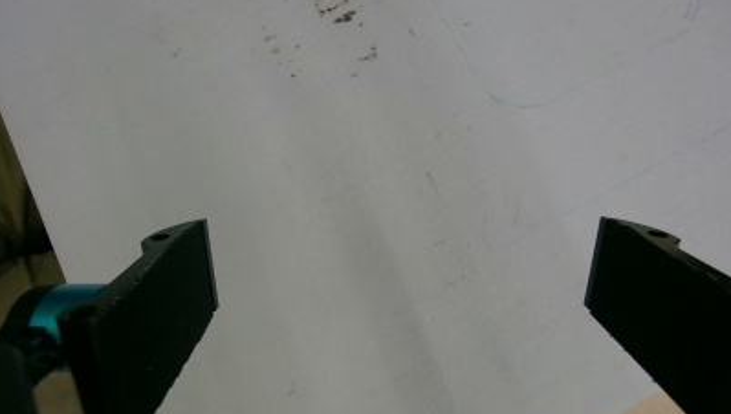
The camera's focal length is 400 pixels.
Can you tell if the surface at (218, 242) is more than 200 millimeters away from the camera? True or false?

true

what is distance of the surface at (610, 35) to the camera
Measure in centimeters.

28.5 centimeters

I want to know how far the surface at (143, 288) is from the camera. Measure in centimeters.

7.1 centimeters

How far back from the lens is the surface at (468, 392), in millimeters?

247 millimeters

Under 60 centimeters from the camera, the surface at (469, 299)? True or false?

true

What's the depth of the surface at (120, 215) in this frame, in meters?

0.252 meters

